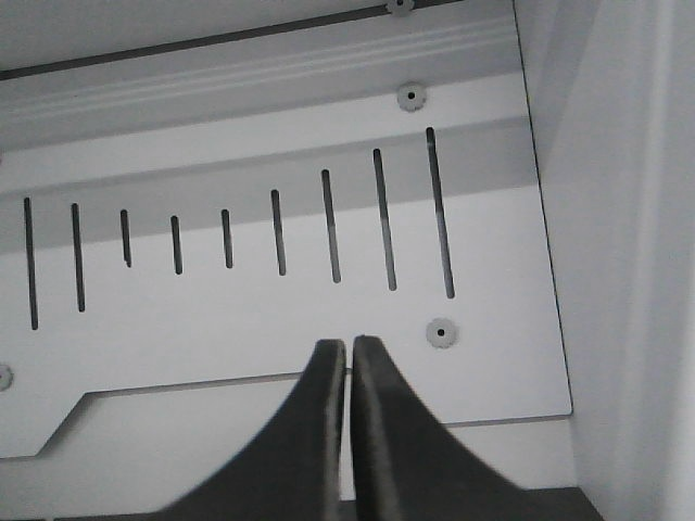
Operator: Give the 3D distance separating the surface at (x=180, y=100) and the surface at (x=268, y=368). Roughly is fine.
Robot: Around 21 inches.
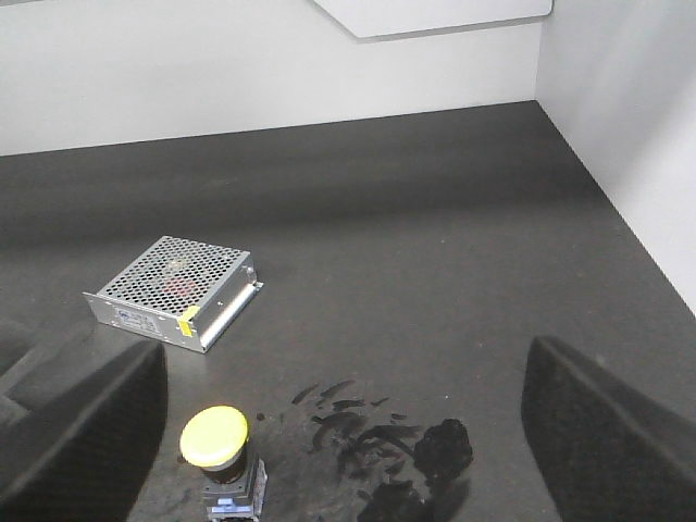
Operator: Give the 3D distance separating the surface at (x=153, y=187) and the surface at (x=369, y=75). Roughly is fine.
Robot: Around 14 inches.
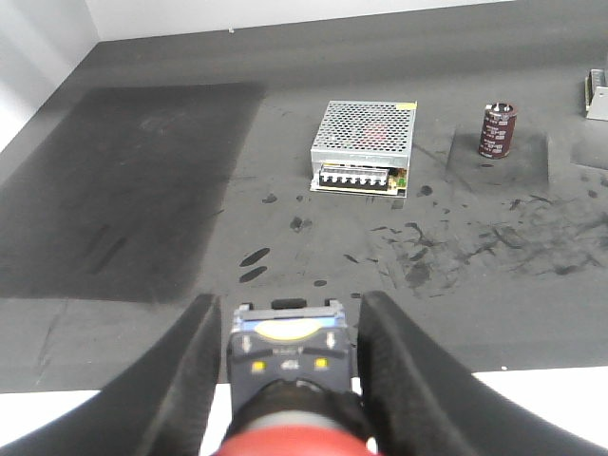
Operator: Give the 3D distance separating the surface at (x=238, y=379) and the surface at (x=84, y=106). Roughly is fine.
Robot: Around 27 inches.
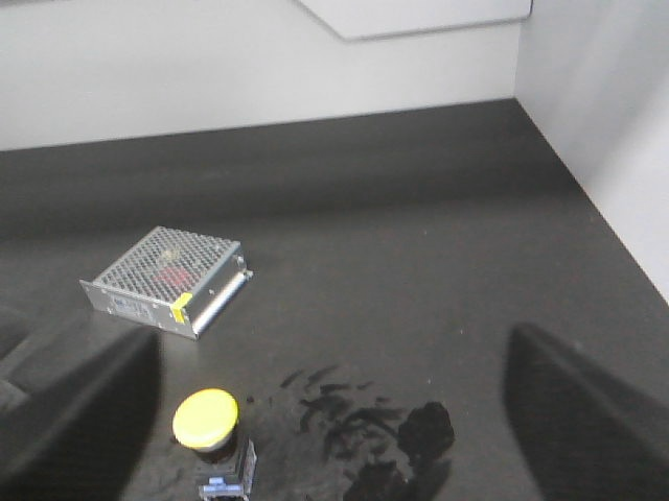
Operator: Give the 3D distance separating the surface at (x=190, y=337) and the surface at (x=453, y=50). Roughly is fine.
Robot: Around 22 inches.
